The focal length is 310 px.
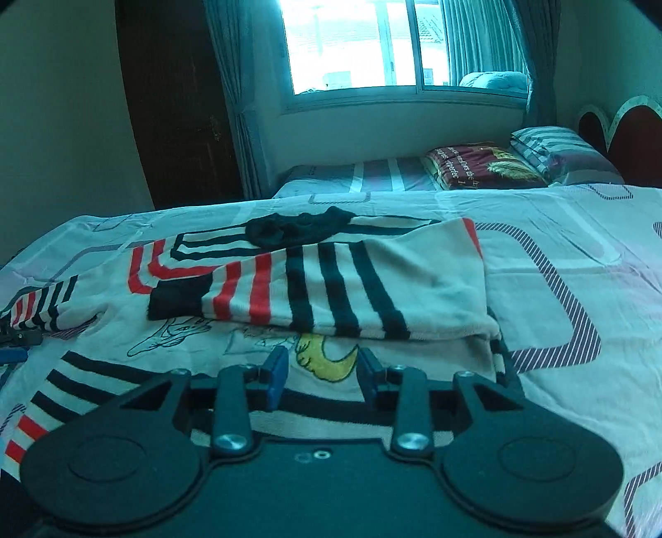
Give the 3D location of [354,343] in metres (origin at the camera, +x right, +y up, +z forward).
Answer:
(0.022, -0.046, 0.243)

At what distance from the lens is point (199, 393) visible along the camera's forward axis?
8.9cm

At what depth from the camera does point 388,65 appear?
1593 mm

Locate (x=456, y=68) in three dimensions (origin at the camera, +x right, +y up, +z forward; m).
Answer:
(1.313, 2.209, 2.370)

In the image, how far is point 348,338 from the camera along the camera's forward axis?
9.71 inches

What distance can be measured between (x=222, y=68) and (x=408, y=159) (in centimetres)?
128.7

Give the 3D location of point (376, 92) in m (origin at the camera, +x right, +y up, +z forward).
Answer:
(0.306, 1.187, 1.621)

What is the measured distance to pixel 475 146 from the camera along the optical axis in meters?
1.412

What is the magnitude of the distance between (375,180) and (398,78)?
33.27 inches

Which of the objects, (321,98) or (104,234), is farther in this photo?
(321,98)

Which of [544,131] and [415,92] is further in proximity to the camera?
[415,92]

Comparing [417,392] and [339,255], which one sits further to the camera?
[339,255]

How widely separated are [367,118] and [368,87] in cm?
21.5

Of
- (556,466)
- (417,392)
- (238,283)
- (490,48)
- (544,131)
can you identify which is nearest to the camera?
(556,466)

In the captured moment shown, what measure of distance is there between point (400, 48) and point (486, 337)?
6.702 ft

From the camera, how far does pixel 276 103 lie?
5.573 feet

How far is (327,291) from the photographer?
293 mm

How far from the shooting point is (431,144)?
170.8cm

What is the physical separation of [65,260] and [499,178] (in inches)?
58.43

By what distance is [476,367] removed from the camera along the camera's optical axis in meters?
0.204

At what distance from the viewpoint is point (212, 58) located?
1.524 meters

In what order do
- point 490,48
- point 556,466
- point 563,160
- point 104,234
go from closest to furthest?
1. point 556,466
2. point 104,234
3. point 563,160
4. point 490,48

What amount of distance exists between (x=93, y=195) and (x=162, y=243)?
1.930 meters
